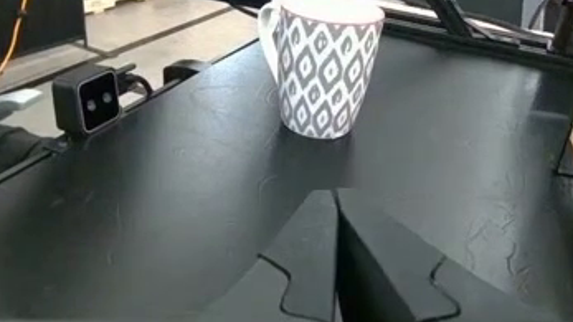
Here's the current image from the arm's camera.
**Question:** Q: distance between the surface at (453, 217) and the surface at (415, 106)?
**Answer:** approx. 0.182 m

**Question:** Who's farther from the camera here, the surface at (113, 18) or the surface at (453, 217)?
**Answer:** the surface at (113, 18)

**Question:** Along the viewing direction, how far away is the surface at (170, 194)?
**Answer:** approx. 0.374 m

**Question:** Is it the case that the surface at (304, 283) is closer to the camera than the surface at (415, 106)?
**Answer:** yes

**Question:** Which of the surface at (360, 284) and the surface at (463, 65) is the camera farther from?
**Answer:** the surface at (463, 65)

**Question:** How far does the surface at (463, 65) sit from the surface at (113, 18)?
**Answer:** approx. 3.448 m

